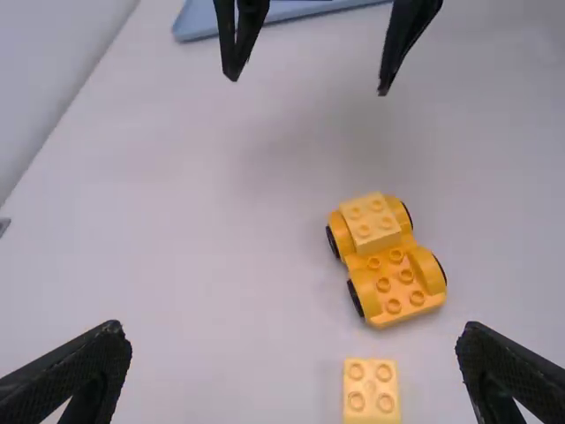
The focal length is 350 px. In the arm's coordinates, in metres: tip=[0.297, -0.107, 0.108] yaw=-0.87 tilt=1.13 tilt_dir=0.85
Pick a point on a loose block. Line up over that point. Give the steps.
Loose block: at (372, 390)
Spot straight below the gripper: (363, 407)
Error right in the picture ≈ 0.006 m
Error up in the picture ≈ 0.009 m
Picture right, in the arm's axes = (cos(yaw), sin(yaw)) = (cos(-0.87), sin(-0.87)) = (0.645, -0.764)
Picture up, in the arm's axes = (-sin(yaw), cos(yaw)) = (0.764, 0.645)
Move = error right × picture right + error up × picture up = 0.006 × (0.645, -0.764) + 0.009 × (0.764, 0.645) = (0.011, 0.001) m
Goal = tip + move = (0.297, -0.107) + (0.011, 0.001) = (0.308, -0.106) m
Length of the move = √(0.011² + 0.001²) = 0.011 m
Lined up before moving (within 0.02 m)? 0.011 < 0.02, so yes
